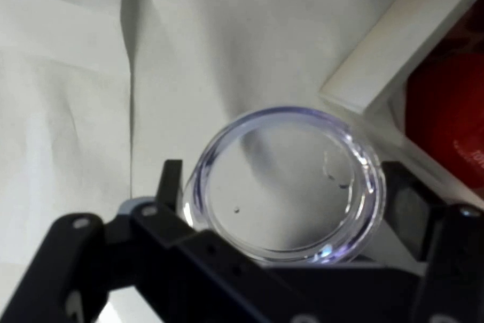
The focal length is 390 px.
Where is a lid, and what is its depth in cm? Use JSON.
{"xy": [288, 194], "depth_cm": 22.1}
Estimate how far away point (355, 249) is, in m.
0.165
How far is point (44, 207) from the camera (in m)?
0.220
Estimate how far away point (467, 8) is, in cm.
14.2
